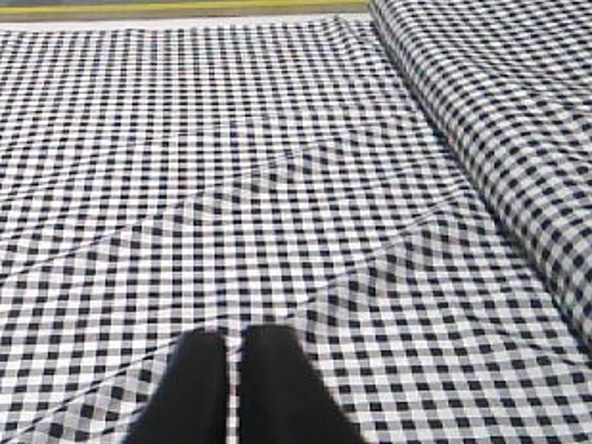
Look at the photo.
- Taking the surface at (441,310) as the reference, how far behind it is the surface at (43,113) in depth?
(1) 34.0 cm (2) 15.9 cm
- 1
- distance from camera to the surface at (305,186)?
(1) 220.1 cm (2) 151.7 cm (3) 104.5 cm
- 3
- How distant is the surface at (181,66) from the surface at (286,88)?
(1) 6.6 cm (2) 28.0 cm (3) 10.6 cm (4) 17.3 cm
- 4
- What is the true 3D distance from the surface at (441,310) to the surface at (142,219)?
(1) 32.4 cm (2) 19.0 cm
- 1
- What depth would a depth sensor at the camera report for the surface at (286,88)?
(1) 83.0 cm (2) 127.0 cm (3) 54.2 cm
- 2
